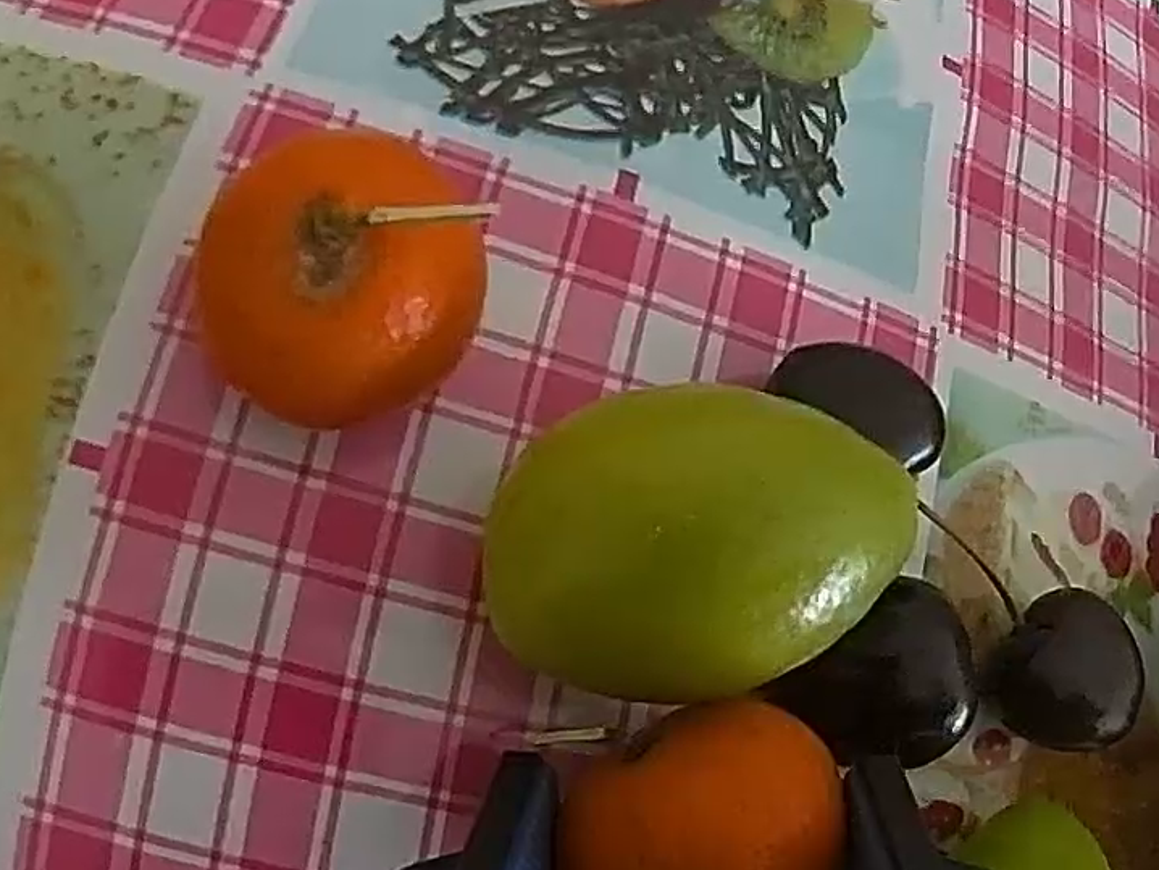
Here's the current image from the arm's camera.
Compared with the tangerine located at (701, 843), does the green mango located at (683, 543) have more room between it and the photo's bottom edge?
yes
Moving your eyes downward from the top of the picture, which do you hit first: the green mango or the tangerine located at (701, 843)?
the green mango
